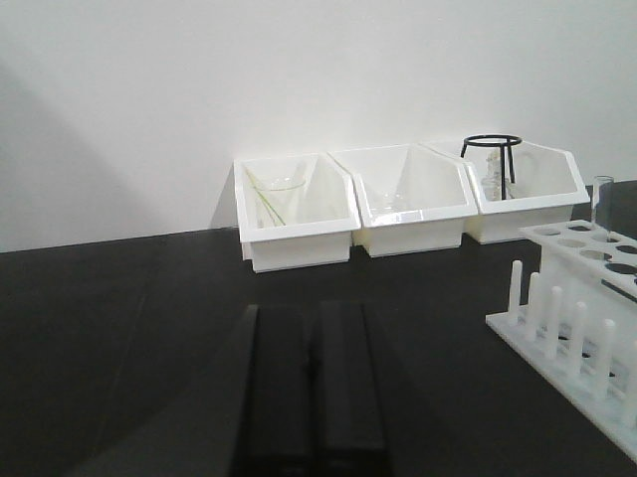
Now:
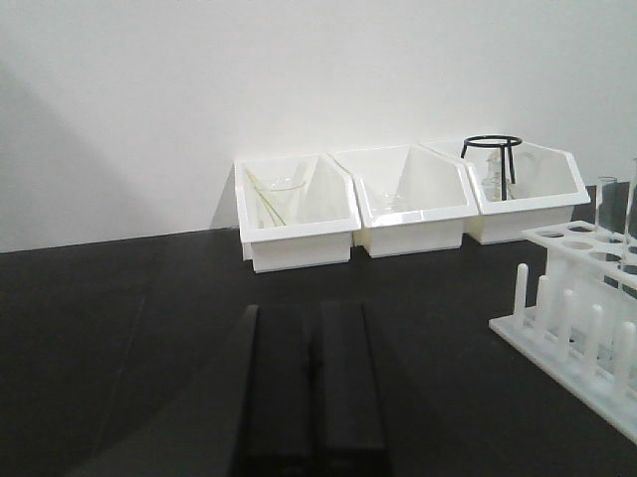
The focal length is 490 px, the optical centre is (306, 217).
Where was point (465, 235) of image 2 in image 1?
[464, 234]
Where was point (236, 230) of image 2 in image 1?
[235, 229]
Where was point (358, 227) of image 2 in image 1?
[358, 226]
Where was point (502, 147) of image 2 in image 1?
[501, 146]
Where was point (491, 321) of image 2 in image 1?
[487, 317]
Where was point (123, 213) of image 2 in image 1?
[123, 212]
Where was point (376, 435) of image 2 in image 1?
on the gripper
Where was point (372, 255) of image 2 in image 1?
[372, 255]
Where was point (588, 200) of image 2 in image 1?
[588, 199]
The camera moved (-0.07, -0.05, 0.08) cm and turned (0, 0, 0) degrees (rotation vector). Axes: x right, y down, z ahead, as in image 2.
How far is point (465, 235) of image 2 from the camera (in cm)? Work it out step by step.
In image 1: (464, 234)
Lens distortion: small
With the camera's turn undone = (464, 234) rotated by (0, 0, 0) degrees = (464, 234)
Shift in x = 464 − 465 = -1 px, too small to triangulate
Estimated depth ≈ 73.0 cm
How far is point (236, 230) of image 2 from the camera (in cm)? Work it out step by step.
In image 1: (235, 229)
Lens distortion: small
With the camera's turn undone = (235, 229) rotated by (0, 0, 0) degrees = (235, 229)
Shift in x = 235 − 236 = -1 px, too small to triangulate
Estimated depth ≈ 82.7 cm
